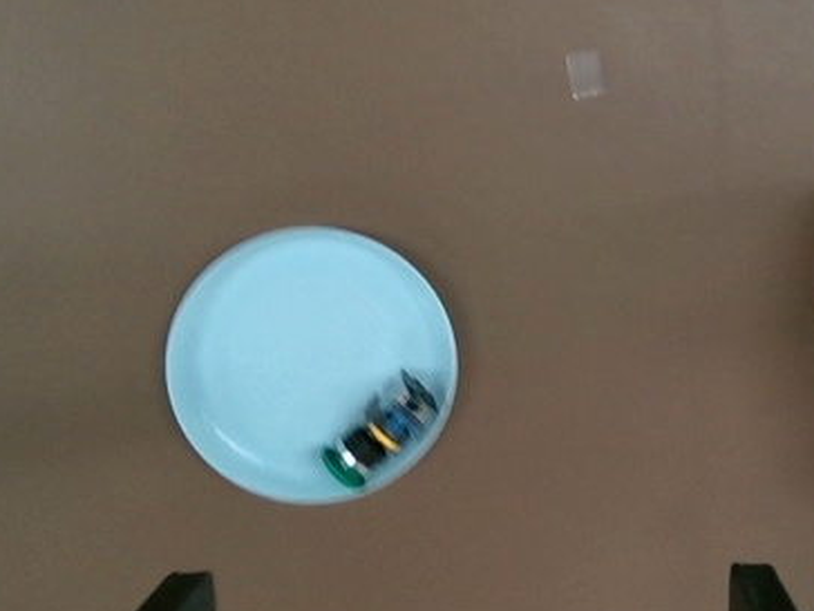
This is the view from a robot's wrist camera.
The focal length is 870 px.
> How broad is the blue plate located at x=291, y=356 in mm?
188
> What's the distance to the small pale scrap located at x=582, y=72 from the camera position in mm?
588
